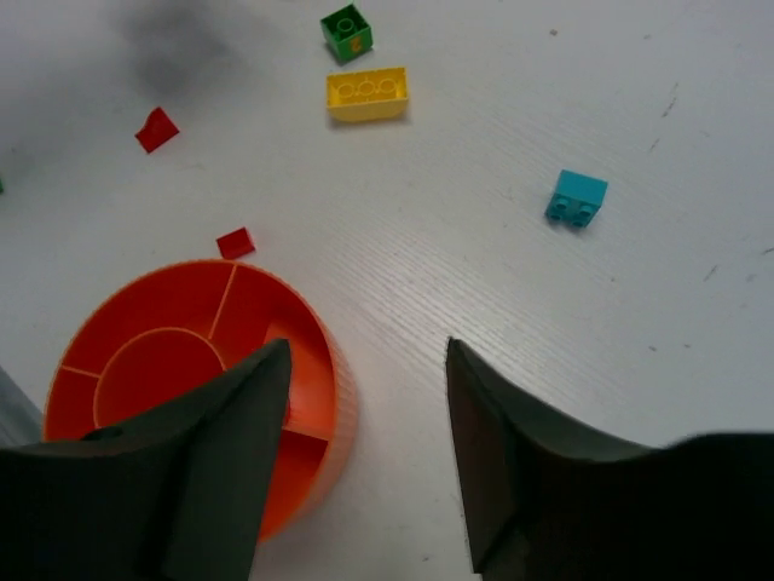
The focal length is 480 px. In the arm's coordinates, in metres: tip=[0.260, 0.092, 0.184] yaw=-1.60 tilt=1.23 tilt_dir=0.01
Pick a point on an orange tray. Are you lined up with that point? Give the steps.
Orange tray: at (197, 299)
Spot straight below the gripper: (402, 409)
Gap right in the image ≈ -0.114 m
Gap up in the image ≈ 0.055 m
Image right, in the arm's axes = (cos(yaw), sin(yaw)) = (cos(-1.60), sin(-1.60)) = (-0.029, -1.000)
Image up, in the arm's axes = (-sin(yaw), cos(yaw)) = (1.000, -0.029)
Move = gap right × image right + gap up × image up = -0.114 × (-0.029, -1.000) + 0.055 × (1.000, -0.029) = (0.058, 0.112) m
Goal = tip + move = (0.260, 0.092) + (0.058, 0.112) = (0.318, 0.204) m
Distance to move = √(0.058² + 0.112²) = 0.126 m
Lined up (within 0.02 m)? 0.126 ≥ 0.02, so no
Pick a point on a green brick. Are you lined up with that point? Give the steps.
Green brick: at (345, 29)
Spot straight below the gripper: (402, 409)
Gap right in the image ≈ -0.046 m
Gap up in the image ≈ 0.308 m
Image right, in the arm's axes = (cos(yaw), sin(yaw)) = (cos(-1.60), sin(-1.60)) = (-0.029, -1.000)
Image up, in the arm's axes = (-sin(yaw), cos(yaw)) = (1.000, -0.029)
Move = gap right × image right + gap up × image up = -0.046 × (-0.029, -1.000) + 0.308 × (1.000, -0.029) = (0.309, 0.037) m
Goal = tip + move = (0.260, 0.092) + (0.309, 0.037) = (0.569, 0.129) m
Distance to move = √(0.309² + 0.037²) = 0.311 m
Lined up (within 0.02 m)? 0.311 ≥ 0.02, so no
